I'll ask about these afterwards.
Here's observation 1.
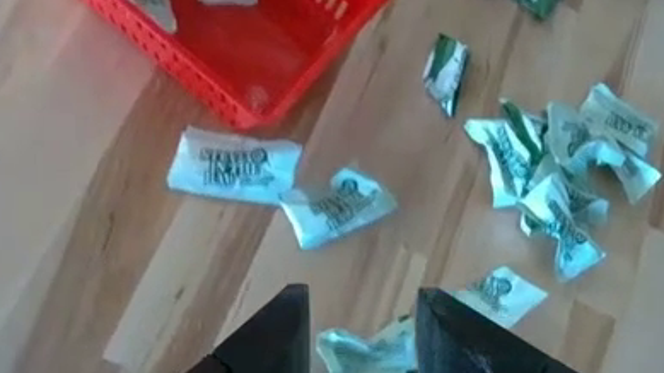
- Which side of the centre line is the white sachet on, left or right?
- left
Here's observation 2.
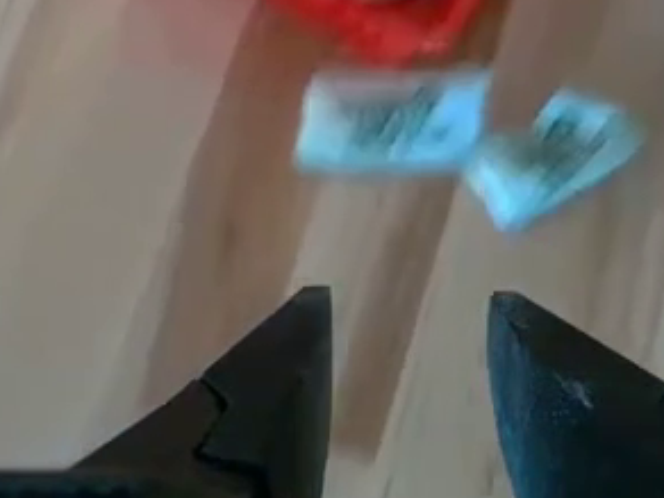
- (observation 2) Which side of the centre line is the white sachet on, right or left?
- right
